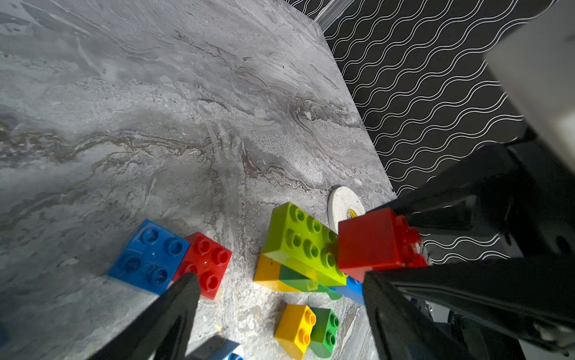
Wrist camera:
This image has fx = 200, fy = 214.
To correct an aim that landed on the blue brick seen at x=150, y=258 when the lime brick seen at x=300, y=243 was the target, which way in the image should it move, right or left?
Right
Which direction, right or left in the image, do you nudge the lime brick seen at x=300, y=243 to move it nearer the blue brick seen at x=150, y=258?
Left
